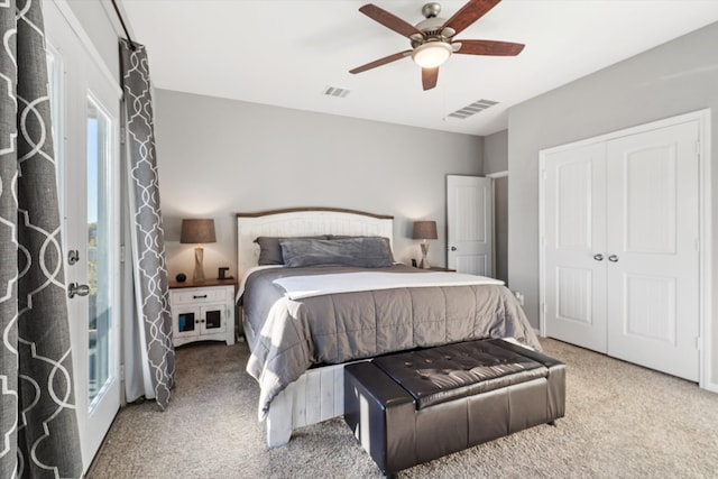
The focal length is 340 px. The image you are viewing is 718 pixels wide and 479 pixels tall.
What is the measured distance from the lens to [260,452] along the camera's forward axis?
1768 millimetres

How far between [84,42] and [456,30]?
1.97m

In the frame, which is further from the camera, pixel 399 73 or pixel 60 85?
pixel 399 73

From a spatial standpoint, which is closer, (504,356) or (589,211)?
(504,356)

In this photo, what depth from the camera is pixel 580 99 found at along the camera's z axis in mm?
3320

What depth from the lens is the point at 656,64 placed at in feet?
9.06

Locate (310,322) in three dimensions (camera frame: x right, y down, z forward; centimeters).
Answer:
(-27, 47, 192)

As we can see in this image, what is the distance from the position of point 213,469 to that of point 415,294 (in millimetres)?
1417

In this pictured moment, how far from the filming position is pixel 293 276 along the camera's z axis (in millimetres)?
2676

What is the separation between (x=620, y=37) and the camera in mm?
2619

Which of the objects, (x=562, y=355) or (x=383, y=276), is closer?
(x=383, y=276)

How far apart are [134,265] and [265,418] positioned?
128 cm

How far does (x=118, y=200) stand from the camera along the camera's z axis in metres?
2.13

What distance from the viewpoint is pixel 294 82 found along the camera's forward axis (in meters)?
3.38

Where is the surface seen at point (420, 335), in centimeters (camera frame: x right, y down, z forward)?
(38, 61, 215)

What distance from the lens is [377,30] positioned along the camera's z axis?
2516 mm

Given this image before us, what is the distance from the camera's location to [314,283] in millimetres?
2289

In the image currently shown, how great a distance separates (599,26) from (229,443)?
365 cm

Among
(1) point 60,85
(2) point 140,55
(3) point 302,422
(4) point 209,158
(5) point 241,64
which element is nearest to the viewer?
(1) point 60,85

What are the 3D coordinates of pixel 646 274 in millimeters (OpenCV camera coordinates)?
(2409, 291, 2859)

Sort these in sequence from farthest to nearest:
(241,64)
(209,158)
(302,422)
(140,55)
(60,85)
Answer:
1. (209,158)
2. (241,64)
3. (140,55)
4. (302,422)
5. (60,85)

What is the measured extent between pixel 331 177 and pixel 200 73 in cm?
177

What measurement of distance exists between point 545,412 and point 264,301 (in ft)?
6.00
